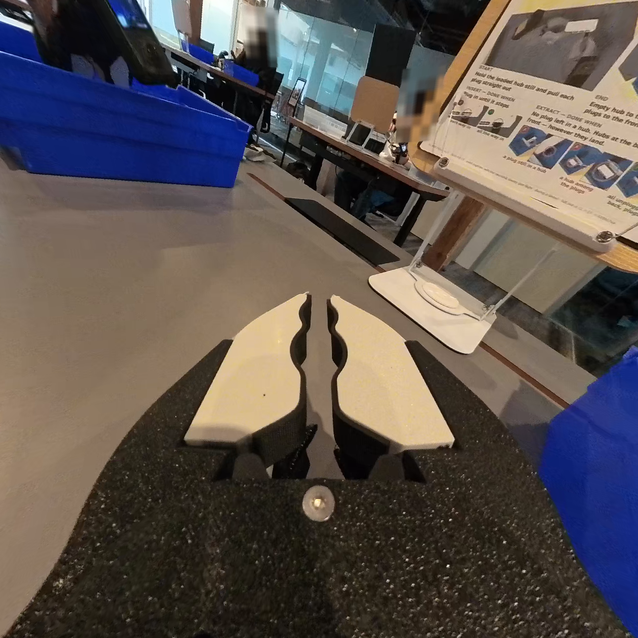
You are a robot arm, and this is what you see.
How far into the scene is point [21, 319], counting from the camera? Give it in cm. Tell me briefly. Looking through the camera, point [21, 319] is about 16.6 centimetres away.
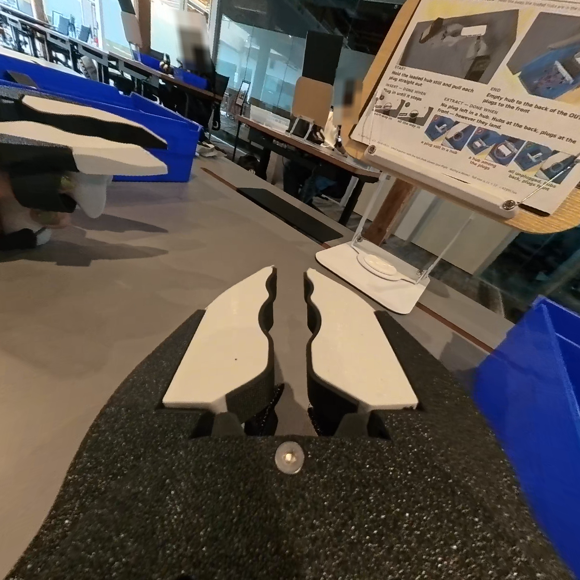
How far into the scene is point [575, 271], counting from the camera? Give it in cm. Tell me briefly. Looking through the camera, point [575, 271] is about 244.7 centimetres away.
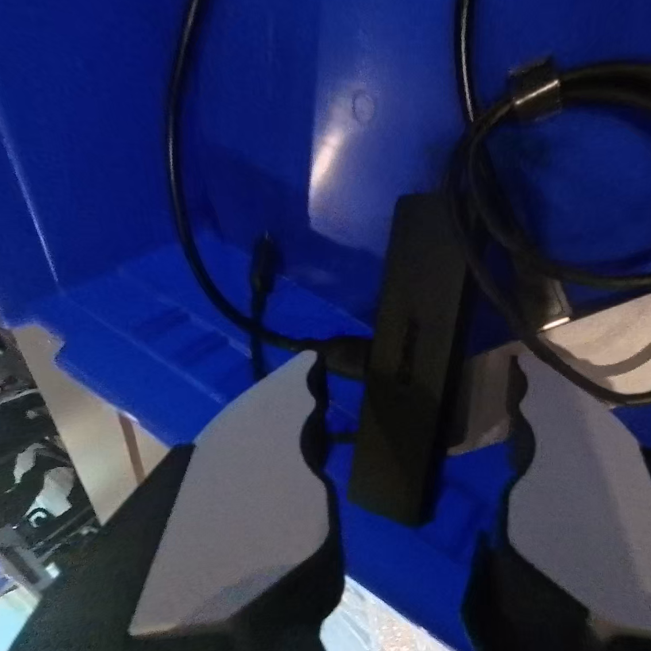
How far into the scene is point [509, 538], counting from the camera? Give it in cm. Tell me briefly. Looking through the camera, point [509, 538] is about 6.4 centimetres away.
